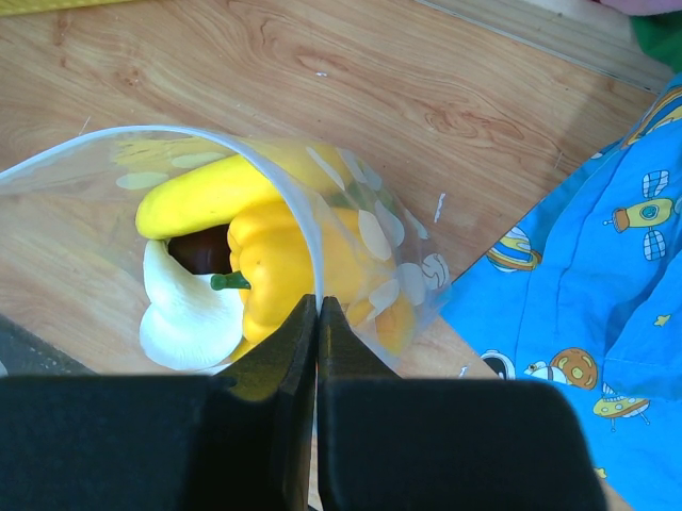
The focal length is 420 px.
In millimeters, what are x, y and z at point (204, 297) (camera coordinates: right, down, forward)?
(-77, 26, 238)

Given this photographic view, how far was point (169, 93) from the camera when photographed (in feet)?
1.266

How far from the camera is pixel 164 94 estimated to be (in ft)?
1.268

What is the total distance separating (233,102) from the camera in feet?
1.238

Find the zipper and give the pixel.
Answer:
[286, 197]

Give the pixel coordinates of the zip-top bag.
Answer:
(396,279)

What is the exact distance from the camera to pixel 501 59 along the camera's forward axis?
0.343m

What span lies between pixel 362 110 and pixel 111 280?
288 mm

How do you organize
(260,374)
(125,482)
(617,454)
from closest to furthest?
(125,482), (260,374), (617,454)

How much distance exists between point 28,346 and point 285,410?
1.575 feet

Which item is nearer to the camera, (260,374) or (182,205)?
(260,374)

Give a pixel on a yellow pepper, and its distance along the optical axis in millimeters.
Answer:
(272, 266), 187 millimeters

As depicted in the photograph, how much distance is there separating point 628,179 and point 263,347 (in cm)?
28.8

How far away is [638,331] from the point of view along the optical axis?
0.310m

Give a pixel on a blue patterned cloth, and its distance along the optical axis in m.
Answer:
[575, 277], 0.326 m

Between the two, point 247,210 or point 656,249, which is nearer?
point 247,210

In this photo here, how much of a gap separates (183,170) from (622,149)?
0.851ft

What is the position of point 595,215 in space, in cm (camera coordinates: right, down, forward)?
(18.5, -2.7, 29.5)

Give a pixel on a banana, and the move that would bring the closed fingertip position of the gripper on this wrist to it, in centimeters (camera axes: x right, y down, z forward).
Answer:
(203, 197), offset (-6.7, -5.0, 7.6)

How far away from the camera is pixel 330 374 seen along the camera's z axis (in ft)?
0.260

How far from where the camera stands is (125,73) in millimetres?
392

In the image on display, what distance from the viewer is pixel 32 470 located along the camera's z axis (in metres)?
0.029
